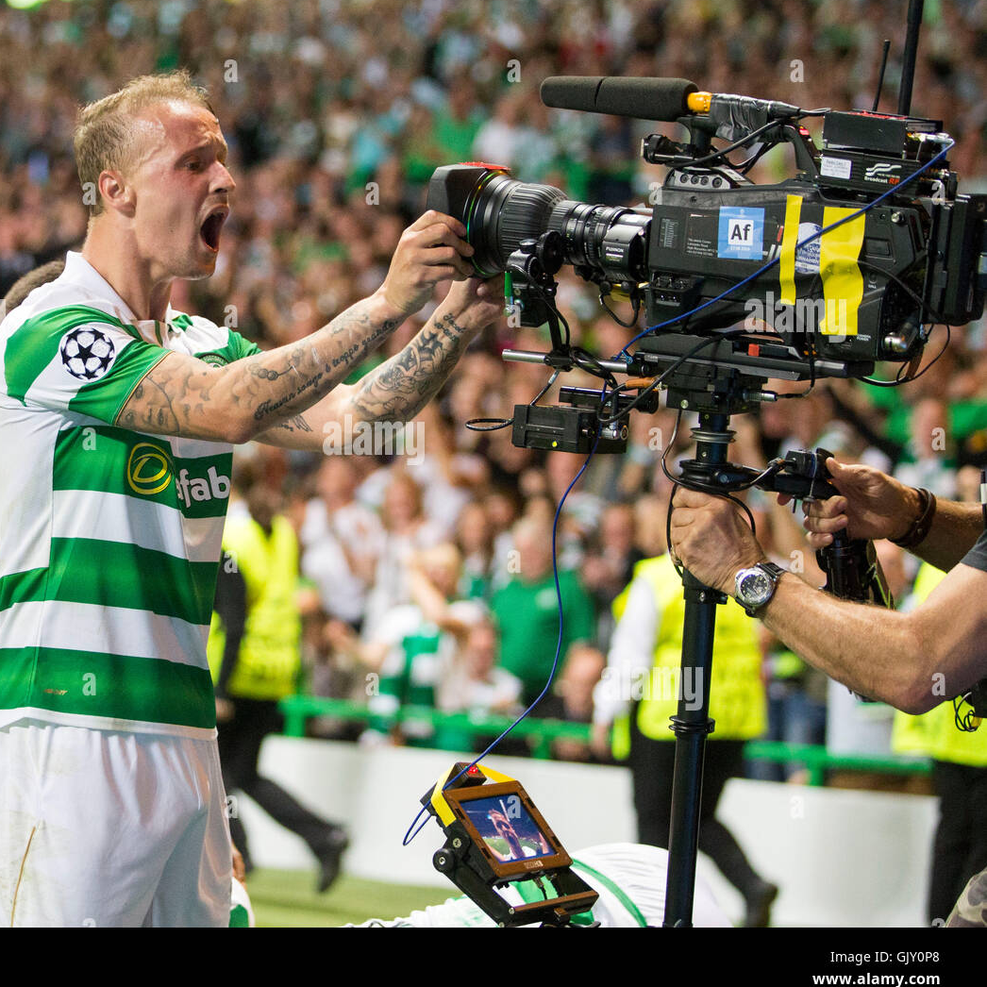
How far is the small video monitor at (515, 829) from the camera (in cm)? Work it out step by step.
Edges: (445, 791), (570, 864)
Actual size ≈ 27.1 cm
Apparent size = √((570 − 445)² + (864 − 791)²) = 145 px
Focal length ≈ 1450 px
Depth = focal length × actual size / apparent size = 1450 × 27.1 / 145 = 271.0 cm
